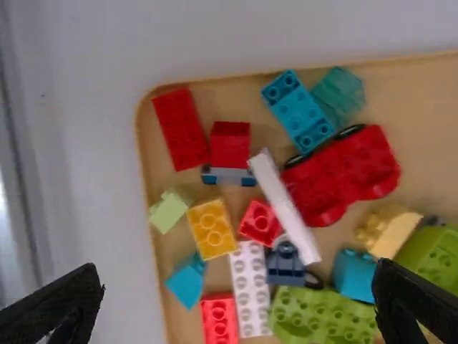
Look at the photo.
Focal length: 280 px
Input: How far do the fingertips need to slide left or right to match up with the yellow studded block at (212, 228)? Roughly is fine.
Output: My estimate is 2 cm to the left.
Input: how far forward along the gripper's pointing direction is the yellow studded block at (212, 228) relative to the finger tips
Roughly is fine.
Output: Around 13 cm forward.
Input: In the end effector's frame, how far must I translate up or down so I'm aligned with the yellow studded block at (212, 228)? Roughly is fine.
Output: The gripper should go 7 cm down.
